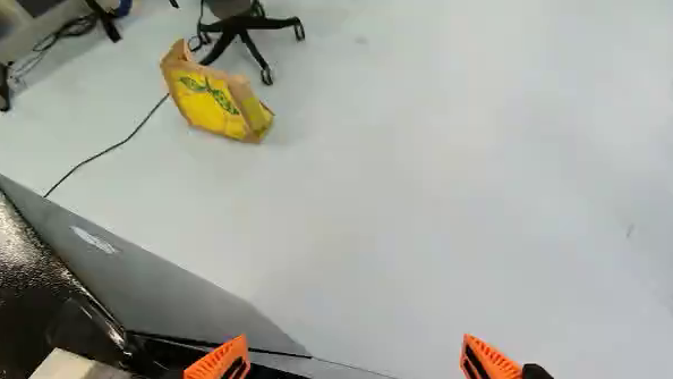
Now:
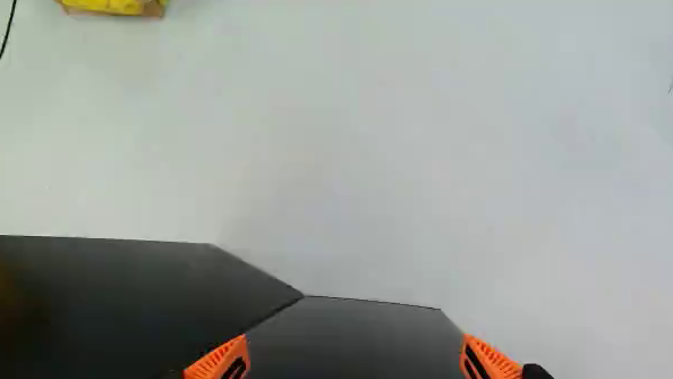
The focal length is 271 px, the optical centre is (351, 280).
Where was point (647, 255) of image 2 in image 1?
[635, 366]
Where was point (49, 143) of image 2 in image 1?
[140, 204]
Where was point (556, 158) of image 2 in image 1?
[542, 274]
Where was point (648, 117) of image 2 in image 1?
[614, 252]
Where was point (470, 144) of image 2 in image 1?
[471, 255]
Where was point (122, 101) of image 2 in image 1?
[211, 188]
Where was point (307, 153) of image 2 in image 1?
[341, 243]
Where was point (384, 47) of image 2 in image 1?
[409, 184]
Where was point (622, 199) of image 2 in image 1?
[603, 313]
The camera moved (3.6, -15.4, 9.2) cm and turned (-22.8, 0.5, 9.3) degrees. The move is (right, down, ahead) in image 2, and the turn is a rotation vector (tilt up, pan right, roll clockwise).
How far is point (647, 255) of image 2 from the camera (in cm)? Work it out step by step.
Match in image 1: (635, 366)
Lens distortion: too large to triangulate
Depth ~ 82.1 cm
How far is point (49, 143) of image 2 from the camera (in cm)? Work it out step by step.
Match in image 1: (140, 204)
Lens distortion: too large to triangulate
Depth ~ 100.9 cm
